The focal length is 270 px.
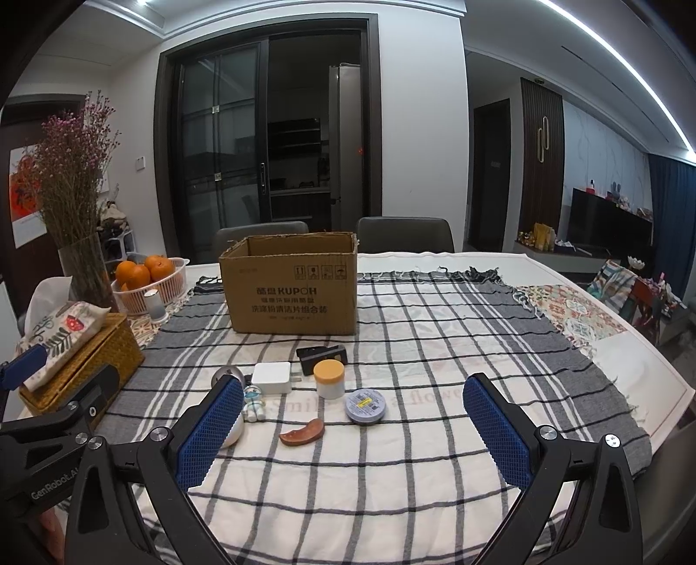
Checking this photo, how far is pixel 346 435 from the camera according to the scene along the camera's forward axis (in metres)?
0.285

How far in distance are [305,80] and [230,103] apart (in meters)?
2.165

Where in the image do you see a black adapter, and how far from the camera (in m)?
(322, 354), 0.381 m

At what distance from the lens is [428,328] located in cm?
48.3

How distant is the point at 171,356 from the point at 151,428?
0.169 m

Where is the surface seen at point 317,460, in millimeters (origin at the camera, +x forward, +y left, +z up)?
(254, 38, -176)

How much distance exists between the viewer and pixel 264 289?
426mm

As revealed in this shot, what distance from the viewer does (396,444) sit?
0.890 ft

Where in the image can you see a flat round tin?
(365, 405)

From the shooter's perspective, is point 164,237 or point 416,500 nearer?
point 416,500

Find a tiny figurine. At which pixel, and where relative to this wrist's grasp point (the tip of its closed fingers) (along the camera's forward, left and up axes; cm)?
[253, 402], offset (17.6, 12.6, -9.4)

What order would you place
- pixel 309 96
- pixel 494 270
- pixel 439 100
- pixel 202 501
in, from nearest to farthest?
pixel 202 501 → pixel 494 270 → pixel 439 100 → pixel 309 96

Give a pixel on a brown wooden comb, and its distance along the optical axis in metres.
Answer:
[303, 432], 0.279 metres

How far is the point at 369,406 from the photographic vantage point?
0.997ft

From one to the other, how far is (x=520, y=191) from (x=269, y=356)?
9.910 ft

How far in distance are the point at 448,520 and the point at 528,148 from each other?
3128mm

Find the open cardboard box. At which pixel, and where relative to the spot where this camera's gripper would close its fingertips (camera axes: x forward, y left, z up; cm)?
(291, 287), offset (29.4, 9.8, 5.6)

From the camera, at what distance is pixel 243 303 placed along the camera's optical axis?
0.440m

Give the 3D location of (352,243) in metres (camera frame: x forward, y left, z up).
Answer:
(0.501, -0.001, 0.106)

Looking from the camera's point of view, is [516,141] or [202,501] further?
[516,141]

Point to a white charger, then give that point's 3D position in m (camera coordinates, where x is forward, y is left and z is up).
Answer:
(272, 377), at (0.343, 0.109, -0.107)

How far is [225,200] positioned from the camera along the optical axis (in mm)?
1614

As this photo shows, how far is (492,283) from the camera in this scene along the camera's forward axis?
2.151 ft
